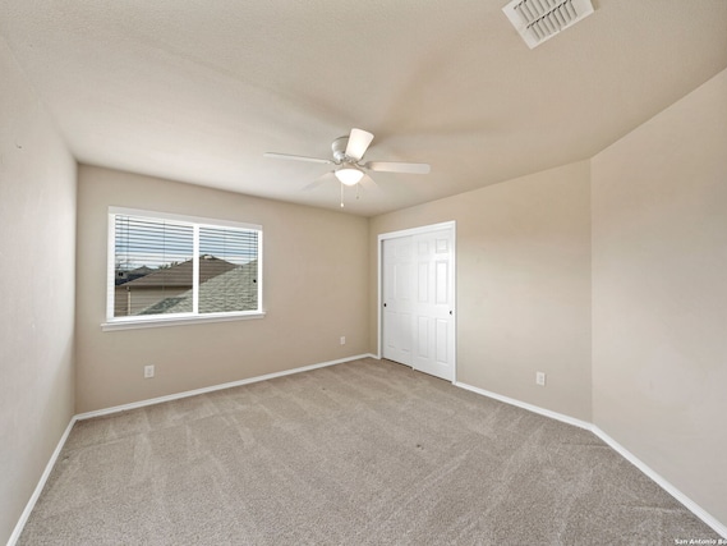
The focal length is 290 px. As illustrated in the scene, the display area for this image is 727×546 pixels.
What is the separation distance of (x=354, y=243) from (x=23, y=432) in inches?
150

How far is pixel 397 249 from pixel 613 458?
10.7 ft

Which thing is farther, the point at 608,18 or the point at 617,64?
the point at 617,64

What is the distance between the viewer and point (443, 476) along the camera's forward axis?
1.95 metres

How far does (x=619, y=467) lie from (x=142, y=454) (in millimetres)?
3473

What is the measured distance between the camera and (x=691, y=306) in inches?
64.4

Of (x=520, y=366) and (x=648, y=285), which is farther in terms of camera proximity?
(x=520, y=366)

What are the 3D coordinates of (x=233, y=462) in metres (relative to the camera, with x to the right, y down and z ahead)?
(-0.93, 1.37, 2.16)

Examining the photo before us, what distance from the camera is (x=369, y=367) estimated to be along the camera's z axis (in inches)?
169

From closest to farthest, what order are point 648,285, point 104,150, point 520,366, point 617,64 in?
point 617,64 → point 648,285 → point 104,150 → point 520,366

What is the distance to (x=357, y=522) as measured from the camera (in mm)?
1602

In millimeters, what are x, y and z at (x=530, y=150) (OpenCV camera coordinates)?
(1408, -1024, 2363)

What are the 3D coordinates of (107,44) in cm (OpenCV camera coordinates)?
(-114, -103, 137)

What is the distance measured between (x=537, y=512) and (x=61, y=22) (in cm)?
331

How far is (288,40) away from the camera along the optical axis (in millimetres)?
1312

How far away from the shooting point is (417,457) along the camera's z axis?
2.16m

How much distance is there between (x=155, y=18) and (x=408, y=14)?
103 centimetres

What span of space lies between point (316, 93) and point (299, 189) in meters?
1.84

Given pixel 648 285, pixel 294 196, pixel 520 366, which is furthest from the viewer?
pixel 294 196

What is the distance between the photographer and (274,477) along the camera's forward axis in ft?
6.53

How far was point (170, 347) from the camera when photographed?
3267 mm

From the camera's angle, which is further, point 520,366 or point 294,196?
point 294,196

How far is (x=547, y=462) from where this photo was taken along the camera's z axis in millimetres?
2056
